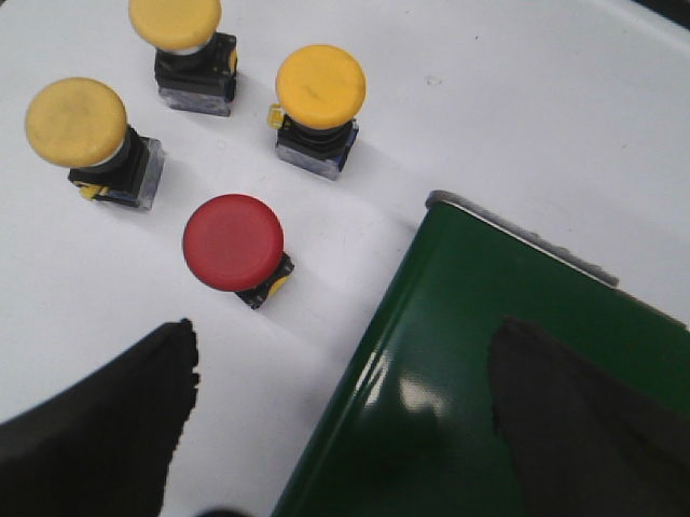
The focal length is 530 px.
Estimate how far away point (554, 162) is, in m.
0.304
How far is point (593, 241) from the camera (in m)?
0.295
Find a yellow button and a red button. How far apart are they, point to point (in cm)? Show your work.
Yellow button: pixel (319, 81), depth ≈ 22.1 cm
Red button: pixel (233, 232), depth ≈ 20.3 cm
Gap across the image ≈ 7.1 cm
Depth gap = 22.1 − 20.3 = 1.8 cm
Distance = √(gap across the image² + depth gap²) = √(7.1² + 1.8²) = 7.3 cm
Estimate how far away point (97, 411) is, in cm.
8.1
